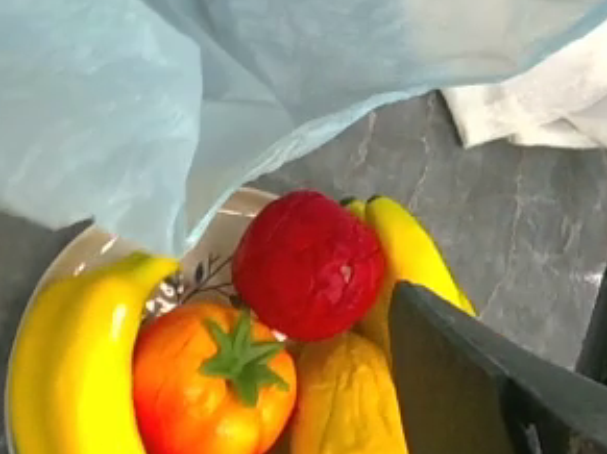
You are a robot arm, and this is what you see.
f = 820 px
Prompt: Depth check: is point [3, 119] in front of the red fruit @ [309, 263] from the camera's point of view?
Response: yes

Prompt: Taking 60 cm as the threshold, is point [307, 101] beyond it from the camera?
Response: no

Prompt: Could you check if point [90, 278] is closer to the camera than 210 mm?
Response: no

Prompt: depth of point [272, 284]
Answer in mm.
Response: About 358 mm from the camera.

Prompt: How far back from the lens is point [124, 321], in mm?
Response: I'd estimate 327 mm.

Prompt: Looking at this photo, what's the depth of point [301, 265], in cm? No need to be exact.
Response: That's 36 cm.

